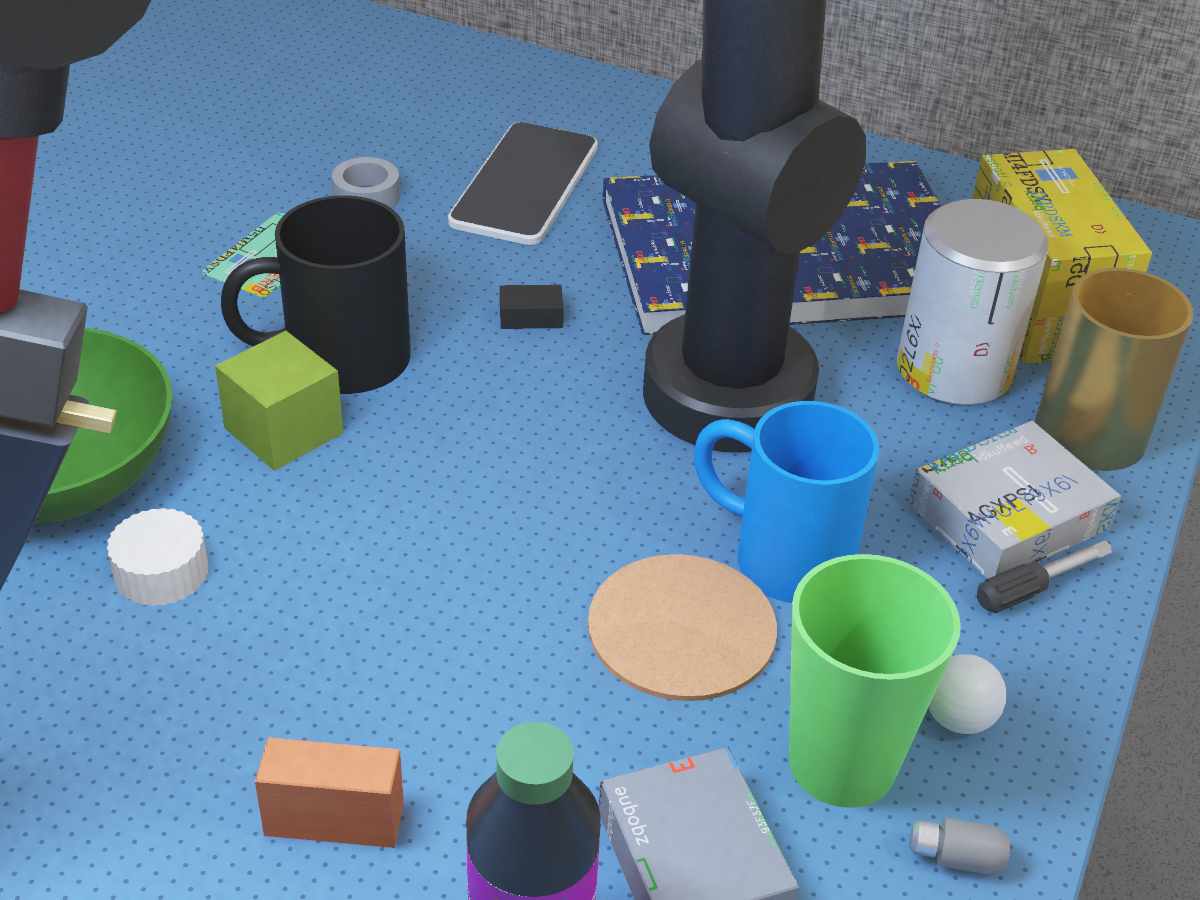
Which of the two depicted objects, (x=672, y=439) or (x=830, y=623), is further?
(x=672, y=439)

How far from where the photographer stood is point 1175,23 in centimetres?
119.1

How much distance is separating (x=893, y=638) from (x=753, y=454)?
128 mm

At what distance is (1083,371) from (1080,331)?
0.081ft

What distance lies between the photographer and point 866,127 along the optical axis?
4.432ft

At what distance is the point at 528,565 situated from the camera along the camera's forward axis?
904 mm

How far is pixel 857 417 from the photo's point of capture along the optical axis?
0.870m

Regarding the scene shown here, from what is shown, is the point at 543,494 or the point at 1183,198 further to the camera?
the point at 1183,198

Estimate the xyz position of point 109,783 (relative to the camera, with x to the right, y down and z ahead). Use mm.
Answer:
(-236, 161, 785)

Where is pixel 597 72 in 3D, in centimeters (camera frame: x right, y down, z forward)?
(-0.2, -30.5, 131.5)

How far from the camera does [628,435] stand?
0.988 m

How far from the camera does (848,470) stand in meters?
0.892

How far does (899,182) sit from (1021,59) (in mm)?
175

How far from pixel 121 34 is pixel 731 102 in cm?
38.1

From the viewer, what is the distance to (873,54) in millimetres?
1308

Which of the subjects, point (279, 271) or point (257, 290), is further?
point (257, 290)

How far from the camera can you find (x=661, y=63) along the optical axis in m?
1.398

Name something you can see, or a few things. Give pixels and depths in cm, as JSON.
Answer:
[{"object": "box", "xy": [1013, 499], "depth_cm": 91.8}, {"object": "coaster", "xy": [682, 627], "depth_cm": 86.9}]
